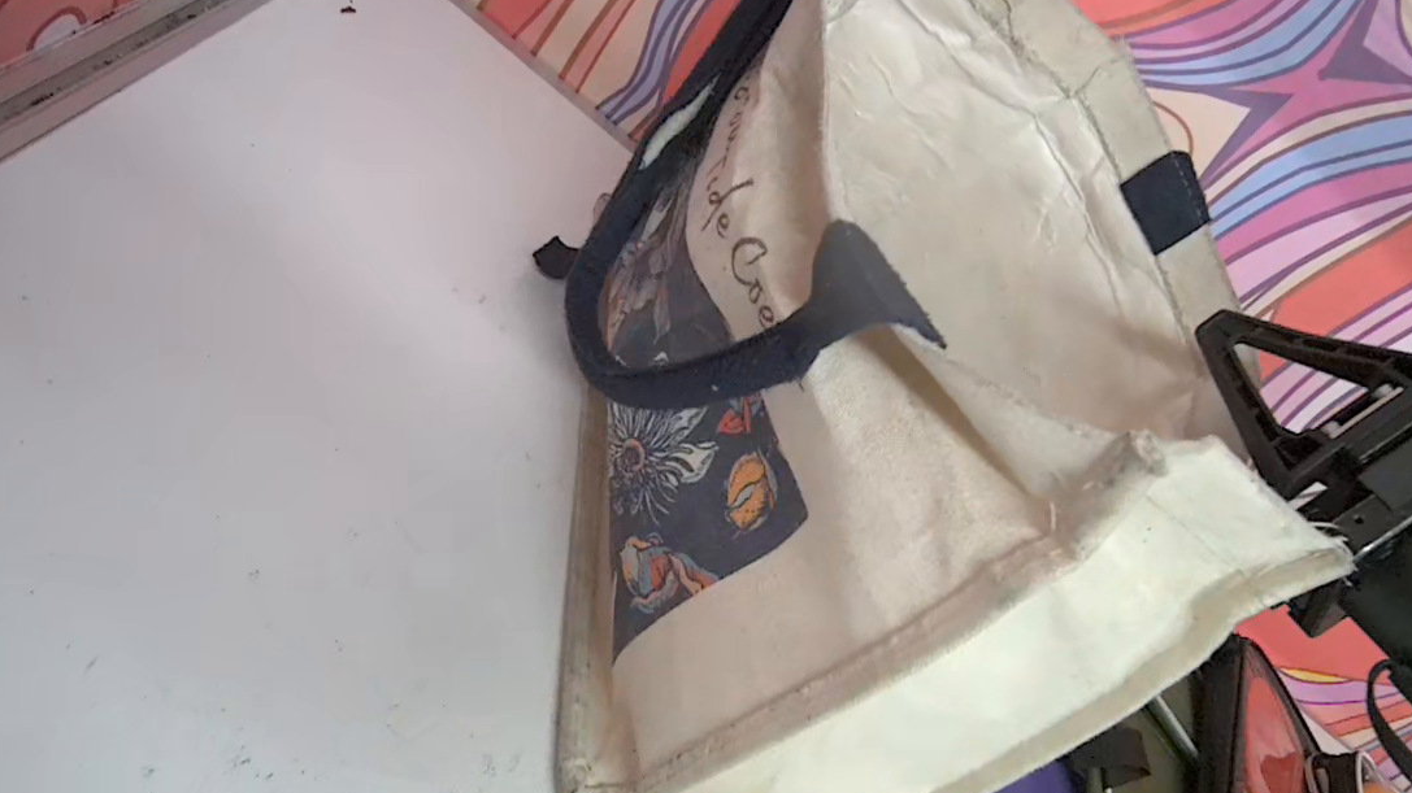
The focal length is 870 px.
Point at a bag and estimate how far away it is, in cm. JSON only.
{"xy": [928, 527], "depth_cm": 24.4}
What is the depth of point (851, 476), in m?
0.259
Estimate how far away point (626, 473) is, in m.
0.353
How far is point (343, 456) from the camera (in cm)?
35.9
